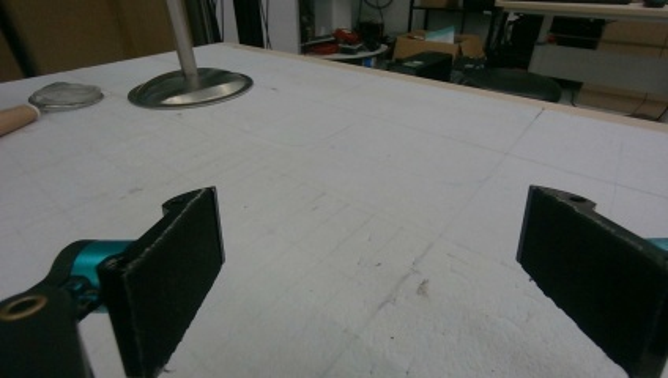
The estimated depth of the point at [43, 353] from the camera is 4.6 centimetres.
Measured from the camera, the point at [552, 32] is 171.2 centimetres away.
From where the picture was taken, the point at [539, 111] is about 35.1 centimetres away.
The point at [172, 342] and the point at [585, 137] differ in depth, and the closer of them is the point at [172, 342].
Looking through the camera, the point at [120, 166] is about 26.6 centimetres away.
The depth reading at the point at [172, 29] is 38.9 centimetres.
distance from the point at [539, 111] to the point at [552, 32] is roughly 177.2 centimetres
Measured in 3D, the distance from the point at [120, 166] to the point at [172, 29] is 20.6 centimetres.
